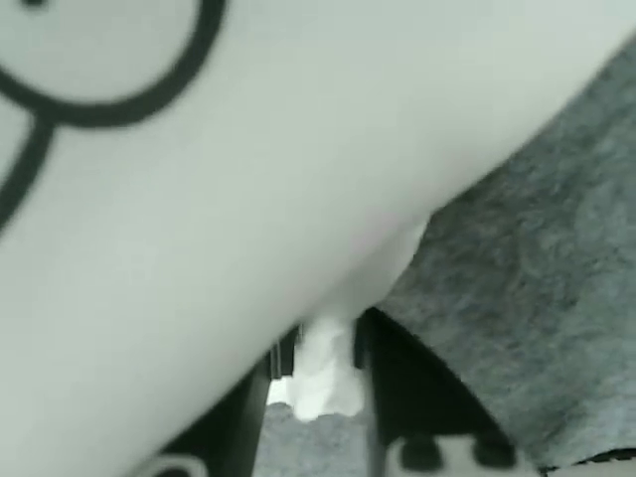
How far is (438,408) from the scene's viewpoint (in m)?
0.086

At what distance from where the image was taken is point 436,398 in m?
0.088

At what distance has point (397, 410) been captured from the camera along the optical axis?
8.6 centimetres

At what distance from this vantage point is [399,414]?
85 mm

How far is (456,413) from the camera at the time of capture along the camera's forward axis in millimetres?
84

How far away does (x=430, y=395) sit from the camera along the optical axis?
0.295ft

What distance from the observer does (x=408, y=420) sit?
0.083 meters

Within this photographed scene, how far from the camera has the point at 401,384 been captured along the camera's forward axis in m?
0.094
